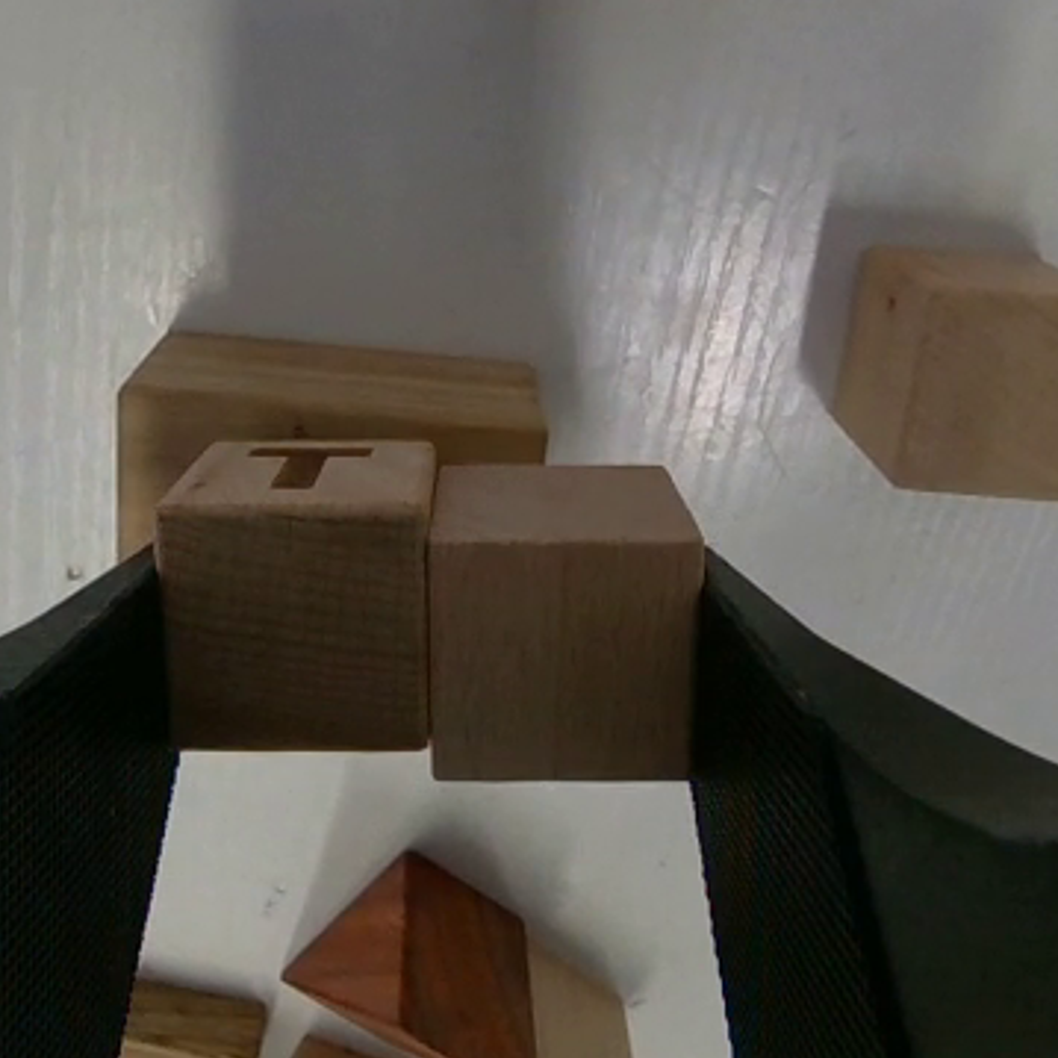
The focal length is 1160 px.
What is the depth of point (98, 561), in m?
0.195
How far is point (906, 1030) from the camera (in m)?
0.064
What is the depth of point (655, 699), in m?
0.129
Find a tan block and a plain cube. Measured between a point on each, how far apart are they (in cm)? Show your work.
Tan block: pixel (561, 570), depth ≈ 12.5 cm
Plain cube: pixel (988, 358), depth ≈ 15.6 cm
Gap across the image ≈ 6.5 cm
Depth gap = 15.6 - 12.5 = 3.1 cm
Straight-line distance = √(gap across the image² + depth gap²) = √(6.5² + 3.1²) = 7.2 cm
